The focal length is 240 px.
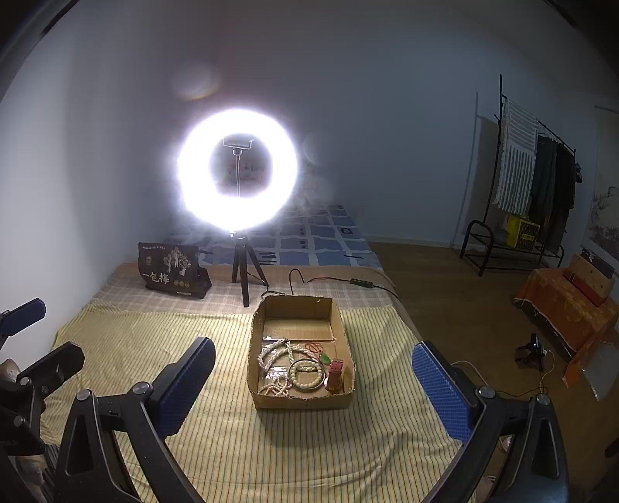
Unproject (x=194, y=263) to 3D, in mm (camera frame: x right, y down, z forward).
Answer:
(-310, -15, 579)

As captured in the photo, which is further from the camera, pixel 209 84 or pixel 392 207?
pixel 392 207

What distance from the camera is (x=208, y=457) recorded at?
0.254 metres

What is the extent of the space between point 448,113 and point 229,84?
1.764 metres

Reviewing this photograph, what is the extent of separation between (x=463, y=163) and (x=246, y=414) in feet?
7.497

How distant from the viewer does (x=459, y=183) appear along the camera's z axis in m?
1.736

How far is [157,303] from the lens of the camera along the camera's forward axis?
0.567 metres

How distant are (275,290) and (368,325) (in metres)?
0.279

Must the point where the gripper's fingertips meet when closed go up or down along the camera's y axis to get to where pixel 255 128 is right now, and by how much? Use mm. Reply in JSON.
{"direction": "up", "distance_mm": 343}

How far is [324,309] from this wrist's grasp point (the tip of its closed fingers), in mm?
434

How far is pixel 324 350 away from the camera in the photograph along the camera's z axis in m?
0.479

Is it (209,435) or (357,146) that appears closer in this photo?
(209,435)

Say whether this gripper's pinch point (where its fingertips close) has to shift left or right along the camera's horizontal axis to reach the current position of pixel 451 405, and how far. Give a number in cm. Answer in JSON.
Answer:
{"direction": "right", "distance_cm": 5.1}

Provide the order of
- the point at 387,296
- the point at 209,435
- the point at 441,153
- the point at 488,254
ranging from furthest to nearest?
the point at 441,153 → the point at 488,254 → the point at 387,296 → the point at 209,435

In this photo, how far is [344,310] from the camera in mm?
612

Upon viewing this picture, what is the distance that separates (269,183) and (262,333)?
0.337m

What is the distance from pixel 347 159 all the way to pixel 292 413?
5.610 feet

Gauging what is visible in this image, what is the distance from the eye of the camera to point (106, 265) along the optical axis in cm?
61.8

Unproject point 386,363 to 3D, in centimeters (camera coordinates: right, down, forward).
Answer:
(15.5, 19.4, 44.8)

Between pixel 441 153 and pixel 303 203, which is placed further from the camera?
pixel 441 153

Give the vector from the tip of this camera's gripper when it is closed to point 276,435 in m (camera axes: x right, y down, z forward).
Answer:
(-0.056, 0.227, 0.179)

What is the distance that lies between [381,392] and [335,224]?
1044 millimetres

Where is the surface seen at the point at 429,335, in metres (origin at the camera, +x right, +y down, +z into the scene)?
(0.566, 0.316, 1.010)

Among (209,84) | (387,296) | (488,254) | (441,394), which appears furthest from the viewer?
(488,254)

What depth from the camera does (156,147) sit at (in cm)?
83.9

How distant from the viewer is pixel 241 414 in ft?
1.100

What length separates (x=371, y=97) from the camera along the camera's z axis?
141.1cm
